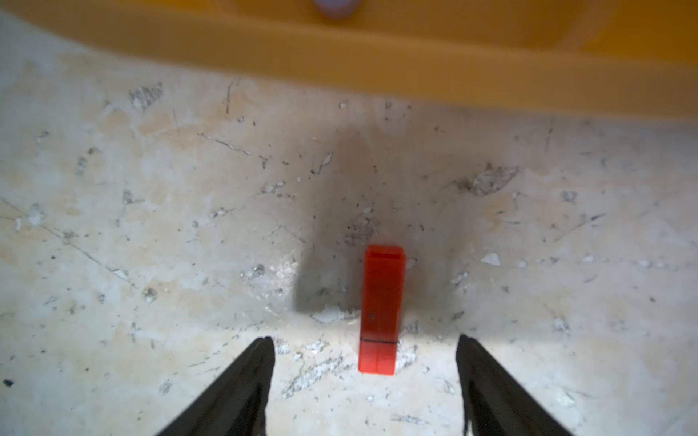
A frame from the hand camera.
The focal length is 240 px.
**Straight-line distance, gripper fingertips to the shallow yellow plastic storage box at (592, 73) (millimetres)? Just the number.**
129

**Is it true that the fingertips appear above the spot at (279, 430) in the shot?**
yes

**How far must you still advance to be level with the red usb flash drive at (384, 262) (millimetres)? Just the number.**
17

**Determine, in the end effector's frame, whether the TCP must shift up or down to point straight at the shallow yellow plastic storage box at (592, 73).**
up

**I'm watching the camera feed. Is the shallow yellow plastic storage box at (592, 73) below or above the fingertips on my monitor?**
above

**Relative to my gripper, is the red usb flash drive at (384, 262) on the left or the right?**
right

